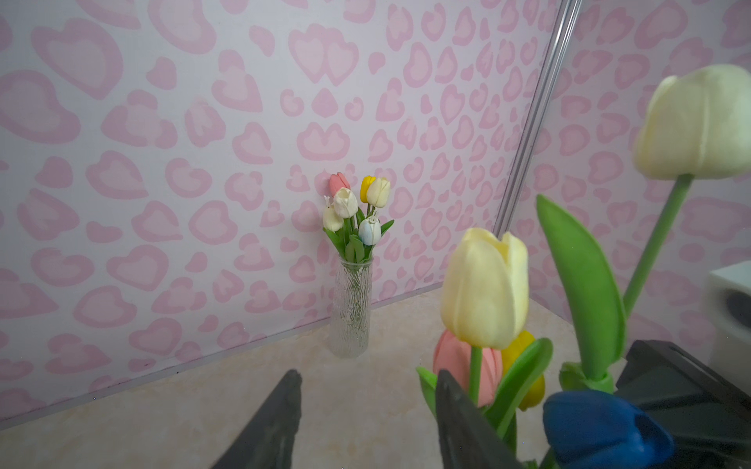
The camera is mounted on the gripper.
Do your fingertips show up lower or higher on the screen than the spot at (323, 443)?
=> In the image, the fingertips appear higher than the spot at (323, 443).
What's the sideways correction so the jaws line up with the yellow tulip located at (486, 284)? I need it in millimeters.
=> The side-to-side move that centers the gripper on the yellow tulip located at (486, 284) is 44 mm right.
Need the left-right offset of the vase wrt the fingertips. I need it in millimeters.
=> The TCP must translate sideways to align with the vase, by 28 mm left.
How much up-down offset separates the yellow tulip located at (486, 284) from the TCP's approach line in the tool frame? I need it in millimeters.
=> Measured in the wrist cam image, the yellow tulip located at (486, 284)'s vertical distance from the end effector's aim line is 30 mm up.
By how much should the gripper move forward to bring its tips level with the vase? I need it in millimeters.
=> Along the tool axis, the vase sits beyond the tool tip by 313 mm.
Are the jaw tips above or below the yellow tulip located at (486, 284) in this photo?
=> In the photo, the jaw tips are below the yellow tulip located at (486, 284).
